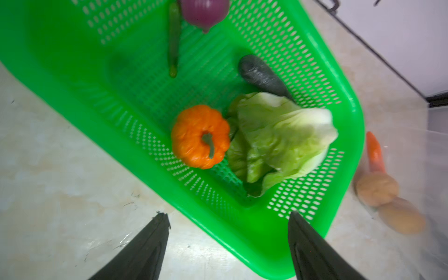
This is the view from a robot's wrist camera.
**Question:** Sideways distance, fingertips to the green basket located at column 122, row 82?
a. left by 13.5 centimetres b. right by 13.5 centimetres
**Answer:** a.

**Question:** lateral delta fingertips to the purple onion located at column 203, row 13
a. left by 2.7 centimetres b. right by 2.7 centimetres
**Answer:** a.

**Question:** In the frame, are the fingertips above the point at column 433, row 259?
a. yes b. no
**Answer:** a.

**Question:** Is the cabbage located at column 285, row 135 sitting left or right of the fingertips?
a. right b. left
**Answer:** a.

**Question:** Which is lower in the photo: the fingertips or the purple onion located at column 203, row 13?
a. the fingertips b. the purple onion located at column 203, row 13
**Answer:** a.

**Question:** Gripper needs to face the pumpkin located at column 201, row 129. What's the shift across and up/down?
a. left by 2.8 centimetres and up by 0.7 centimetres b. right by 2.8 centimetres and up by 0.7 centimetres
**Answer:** a.

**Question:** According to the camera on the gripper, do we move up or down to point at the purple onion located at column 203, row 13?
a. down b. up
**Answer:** b.

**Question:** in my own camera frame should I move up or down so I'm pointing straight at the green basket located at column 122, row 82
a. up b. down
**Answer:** a.

